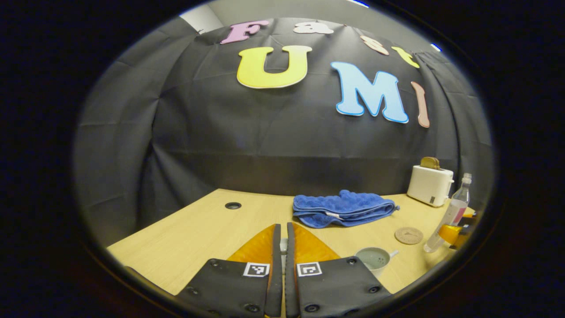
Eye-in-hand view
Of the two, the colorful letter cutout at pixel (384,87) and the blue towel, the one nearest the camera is the blue towel.
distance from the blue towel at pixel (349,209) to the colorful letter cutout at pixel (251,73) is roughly 67.0 centimetres
